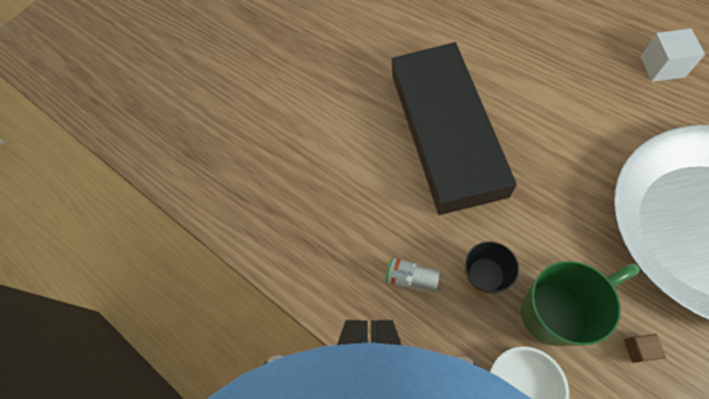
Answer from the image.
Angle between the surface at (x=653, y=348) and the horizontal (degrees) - 0°
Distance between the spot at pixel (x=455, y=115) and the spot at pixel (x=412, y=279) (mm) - 189 mm
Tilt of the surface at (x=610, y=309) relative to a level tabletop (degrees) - 85°
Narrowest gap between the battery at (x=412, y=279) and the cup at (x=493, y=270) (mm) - 24 mm
